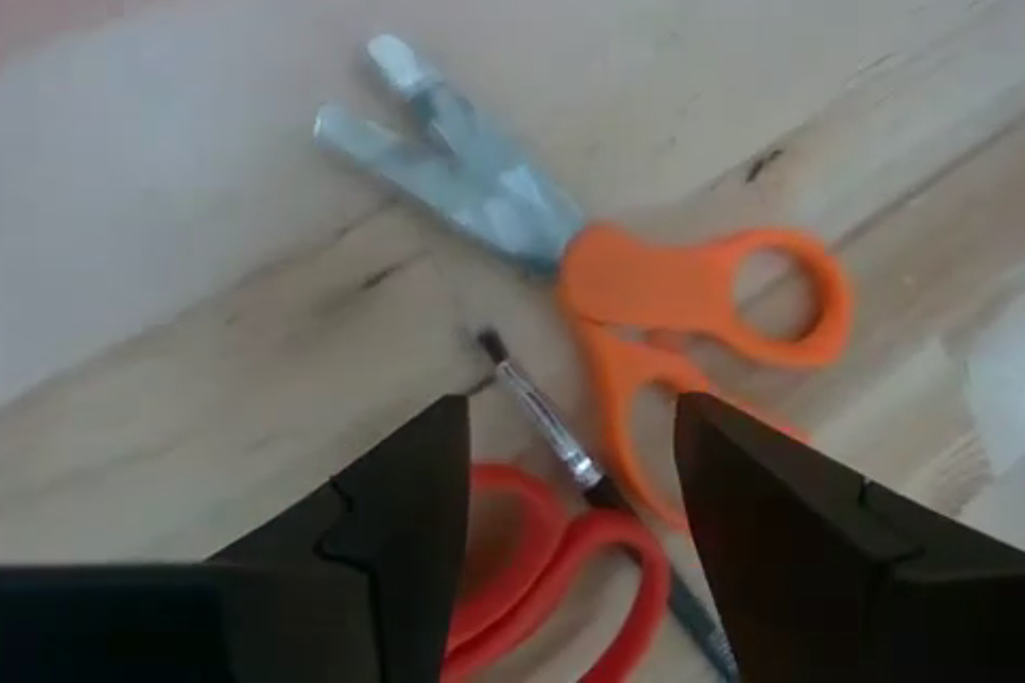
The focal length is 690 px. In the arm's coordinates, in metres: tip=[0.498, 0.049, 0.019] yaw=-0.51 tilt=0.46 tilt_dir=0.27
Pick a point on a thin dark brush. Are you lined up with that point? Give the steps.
Thin dark brush: at (543, 417)
Going straight down, the gripper lands at: (540, 405)
Offset right in the image ≈ 0.001 m
Offset up in the image ≈ -0.002 m
Image right, in the arm's axes = (cos(yaw), sin(yaw)) = (cos(-0.51), sin(-0.51)) = (0.873, -0.488)
Image up, in the arm's axes = (-sin(yaw), cos(yaw)) = (0.488, 0.873)
Move = offset right * image right + offset up * image up = 0.001 * (0.873, -0.488) + (-0.002) * (0.488, 0.873) = (0.000, -0.002) m
Goal = tip + move = (0.498, 0.049) + (0.000, -0.002) = (0.498, 0.047) m
Length of the move = sqrt(0.000^2 + (-0.002)^2) = 0.002 m
Lined up (within 0.02 m)? 0.002 < 0.02, so yes
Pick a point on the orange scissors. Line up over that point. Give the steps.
Orange scissors: at (682, 314)
Going straight down, the gripper lands at: (540, 405)
Offset right in the image ≈ 0.029 m
Offset up in the image ≈ 0.016 m
Image right, in the arm's axes = (cos(yaw), sin(yaw)) = (cos(-0.51), sin(-0.51)) = (0.873, -0.488)
Image up, in the arm's axes = (-sin(yaw), cos(yaw)) = (0.488, 0.873)
Move = offset right * image right + offset up * image up = 0.029 * (0.873, -0.488) + 0.016 * (0.488, 0.873) = (0.033, 0.000) m
Goal = tip + move = (0.498, 0.049) + (0.033, 0.000) = (0.531, 0.049) m
Length of the move = sqrt(0.033^2 + 0.000^2) = 0.033 m
Lined up before moving (within 0.02 m)? 0.033 >= 0.02, so no
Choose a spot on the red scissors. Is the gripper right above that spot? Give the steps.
Red scissors: at (549, 570)
Going straight down, the gripper lands at: (540, 405)
Offset right in the image ≈ -0.001 m
Offset up in the image ≈ -0.028 m
Image right, in the arm's axes = (cos(yaw), sin(yaw)) = (cos(-0.51), sin(-0.51)) = (0.873, -0.488)
Image up, in the arm's axes = (-sin(yaw), cos(yaw)) = (0.488, 0.873)
Move = offset right * image right + offset up * image up = -0.001 * (0.873, -0.488) + (-0.028) * (0.488, 0.873) = (-0.015, -0.024) m
Goal = tip + move = (0.498, 0.049) + (-0.015, -0.024) = (0.483, 0.025) m
Length of the move = sqrt((-0.015)^2 + (-0.024)^2) = 0.028 m
Lined up (within 0.02 m)? 0.028 >= 0.02, so no
